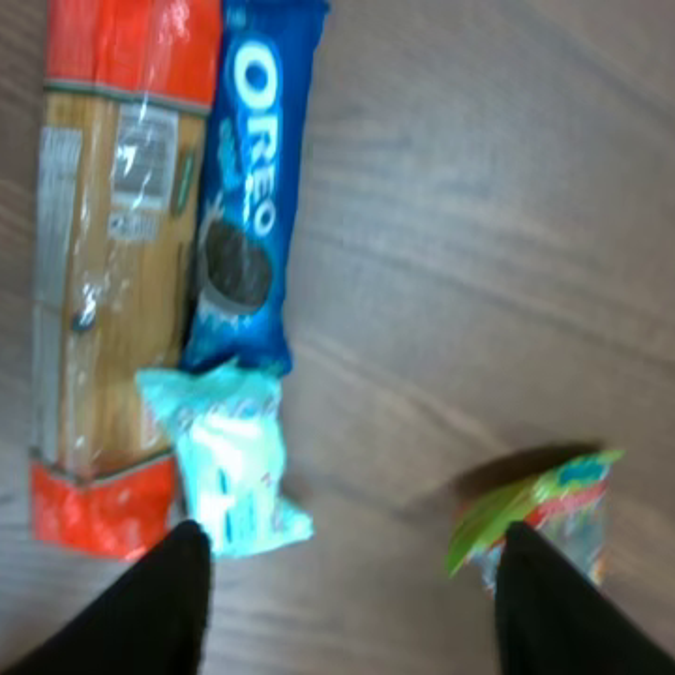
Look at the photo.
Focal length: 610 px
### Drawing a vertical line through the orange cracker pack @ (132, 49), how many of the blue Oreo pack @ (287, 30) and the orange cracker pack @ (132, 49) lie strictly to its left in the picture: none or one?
none

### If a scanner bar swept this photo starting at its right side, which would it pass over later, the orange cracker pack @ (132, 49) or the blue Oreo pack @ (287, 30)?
the orange cracker pack

